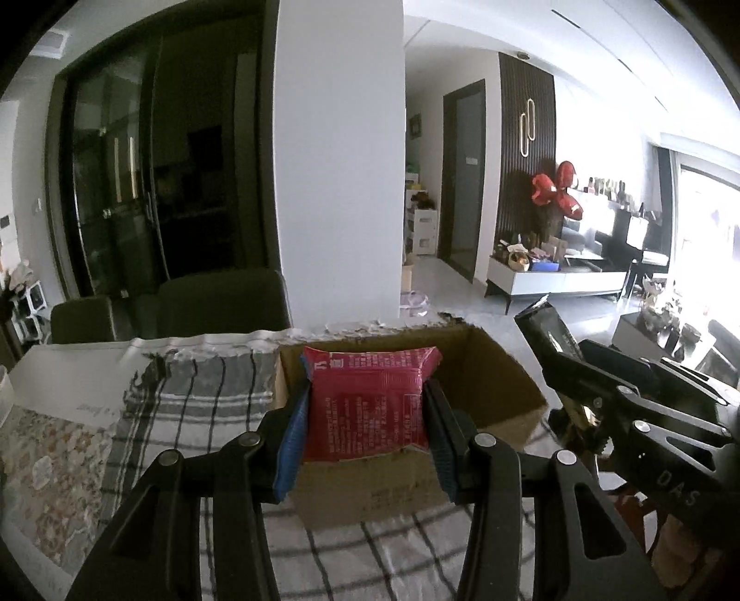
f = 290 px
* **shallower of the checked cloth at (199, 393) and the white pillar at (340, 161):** The checked cloth.
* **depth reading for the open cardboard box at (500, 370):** 282 millimetres.
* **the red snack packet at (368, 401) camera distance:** 107 millimetres.
